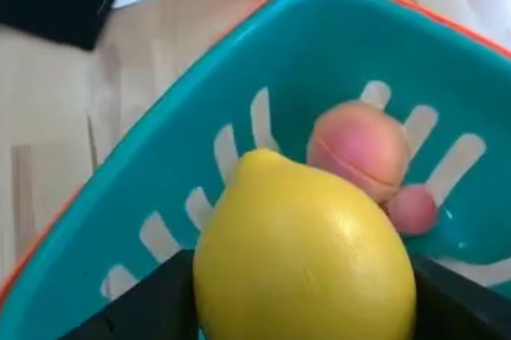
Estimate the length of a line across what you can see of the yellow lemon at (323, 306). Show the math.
True span ≈ 4.1 cm
Edge pixels: (194, 280), (413, 325)
Apparent span = √((413 − 194)² + (325 − 280)²) = 224 px
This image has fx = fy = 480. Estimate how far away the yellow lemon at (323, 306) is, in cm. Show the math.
Distance = focal length × true span / apparent span = 480 × 4.1 / 224 = 8.8 cm
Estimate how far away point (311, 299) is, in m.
0.08
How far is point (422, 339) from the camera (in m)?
0.09
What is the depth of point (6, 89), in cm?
28.4
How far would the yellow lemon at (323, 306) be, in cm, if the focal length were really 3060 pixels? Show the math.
Distance = focal length × true span / apparent span = 3060 × 4.1 / 224 = 56.0 cm
